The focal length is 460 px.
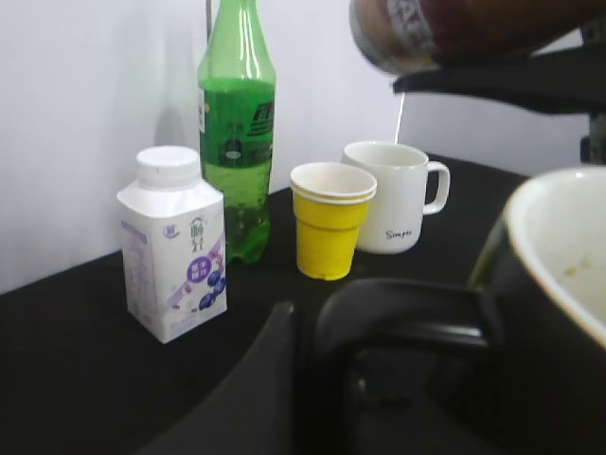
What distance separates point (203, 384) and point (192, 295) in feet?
0.196

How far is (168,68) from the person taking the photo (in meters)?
0.412

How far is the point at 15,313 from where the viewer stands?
334 mm

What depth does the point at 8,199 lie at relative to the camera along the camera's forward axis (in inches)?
13.53

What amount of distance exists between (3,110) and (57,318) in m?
0.149

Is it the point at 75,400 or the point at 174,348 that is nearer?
the point at 75,400

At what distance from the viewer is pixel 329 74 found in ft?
1.998

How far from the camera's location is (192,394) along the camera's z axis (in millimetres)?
280

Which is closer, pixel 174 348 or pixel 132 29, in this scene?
pixel 174 348

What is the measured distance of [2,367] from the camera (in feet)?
0.943

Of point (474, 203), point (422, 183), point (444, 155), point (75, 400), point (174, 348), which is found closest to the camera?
point (75, 400)

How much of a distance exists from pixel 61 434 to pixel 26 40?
25.4cm

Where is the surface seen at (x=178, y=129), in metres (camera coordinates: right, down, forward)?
(-0.117, -0.077, 0.439)

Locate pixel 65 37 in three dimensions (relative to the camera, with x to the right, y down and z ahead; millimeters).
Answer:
(-172, -126, 340)

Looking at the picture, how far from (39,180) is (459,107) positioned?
64.0cm

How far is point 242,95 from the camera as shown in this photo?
0.352 metres

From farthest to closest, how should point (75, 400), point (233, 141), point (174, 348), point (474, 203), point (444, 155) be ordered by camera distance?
1. point (444, 155)
2. point (474, 203)
3. point (233, 141)
4. point (174, 348)
5. point (75, 400)

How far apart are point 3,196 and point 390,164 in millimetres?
345

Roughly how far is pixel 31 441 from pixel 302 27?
0.466m

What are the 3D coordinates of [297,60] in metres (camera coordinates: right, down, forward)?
(-0.006, -0.179, 0.552)

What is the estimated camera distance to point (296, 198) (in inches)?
15.05

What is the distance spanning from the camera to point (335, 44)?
0.600 m

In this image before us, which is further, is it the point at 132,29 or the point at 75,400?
the point at 132,29
